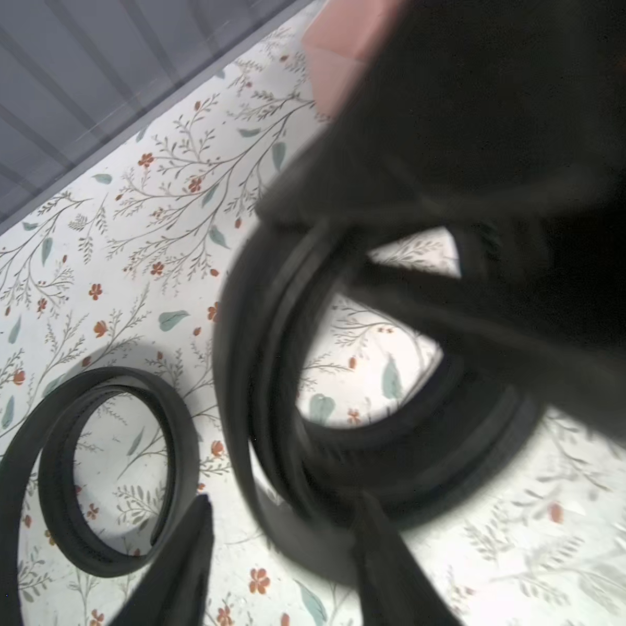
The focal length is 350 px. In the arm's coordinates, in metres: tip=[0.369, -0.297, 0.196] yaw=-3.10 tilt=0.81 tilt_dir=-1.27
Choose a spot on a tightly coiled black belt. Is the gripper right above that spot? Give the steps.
Tightly coiled black belt: at (48, 433)
Spot straight below the gripper: (344, 459)
Error right in the image: about -0.251 m
Error up in the image: about 0.017 m
Image right, in the arm's axes = (cos(yaw), sin(yaw)) = (cos(-3.10), sin(-3.10)) = (-0.999, -0.042)
Image up, in the arm's axes = (-sin(yaw), cos(yaw)) = (0.042, -0.999)
Move = error right * image right + error up * image up = -0.251 * (-0.999, -0.042) + 0.017 * (0.042, -0.999) = (0.251, -0.006) m
Target = tip + move = (0.369, -0.297) + (0.251, -0.006) = (0.620, -0.303) m
Distance to move = sqrt(0.251^2 + (-0.006)^2) = 0.251 m
Lined up (within 0.02 m)? 0.251 >= 0.02, so no
